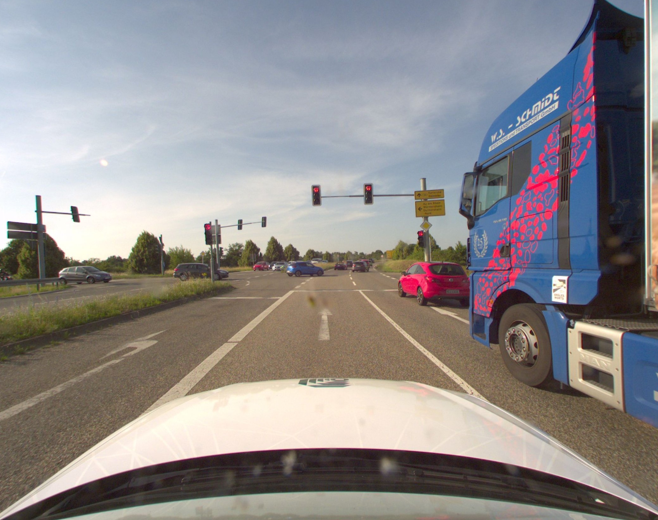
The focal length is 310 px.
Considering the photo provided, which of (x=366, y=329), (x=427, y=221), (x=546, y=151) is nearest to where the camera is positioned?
(x=546, y=151)

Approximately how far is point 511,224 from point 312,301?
28.0 feet

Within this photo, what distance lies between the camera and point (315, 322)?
297 inches

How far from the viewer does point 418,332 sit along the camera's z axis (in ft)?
21.2

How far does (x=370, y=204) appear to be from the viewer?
2160 centimetres

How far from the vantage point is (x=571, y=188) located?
3.08 m

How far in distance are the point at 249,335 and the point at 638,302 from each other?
5.88 metres

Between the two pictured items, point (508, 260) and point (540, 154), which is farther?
point (508, 260)

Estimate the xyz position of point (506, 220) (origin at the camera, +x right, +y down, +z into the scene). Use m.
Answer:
(2.34, -0.51, 4.12)

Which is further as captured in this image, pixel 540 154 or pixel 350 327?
pixel 350 327

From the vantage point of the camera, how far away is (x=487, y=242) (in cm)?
451

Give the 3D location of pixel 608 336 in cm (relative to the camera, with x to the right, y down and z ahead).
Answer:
(235, 64, 266)

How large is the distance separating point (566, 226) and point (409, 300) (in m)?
8.65

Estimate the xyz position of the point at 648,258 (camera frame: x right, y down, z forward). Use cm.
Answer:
(232, -1, 231)

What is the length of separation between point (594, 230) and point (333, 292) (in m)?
12.4

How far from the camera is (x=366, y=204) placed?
71.1 ft

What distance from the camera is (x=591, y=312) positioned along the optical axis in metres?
3.62

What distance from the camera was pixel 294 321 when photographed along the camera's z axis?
7796 mm

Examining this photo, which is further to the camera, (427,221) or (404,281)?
(427,221)

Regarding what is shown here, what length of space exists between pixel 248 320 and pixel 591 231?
23.3ft

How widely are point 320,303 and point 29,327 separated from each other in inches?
303

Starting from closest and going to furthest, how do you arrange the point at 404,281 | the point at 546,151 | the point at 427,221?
the point at 546,151, the point at 404,281, the point at 427,221

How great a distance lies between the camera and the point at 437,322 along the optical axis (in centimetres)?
761
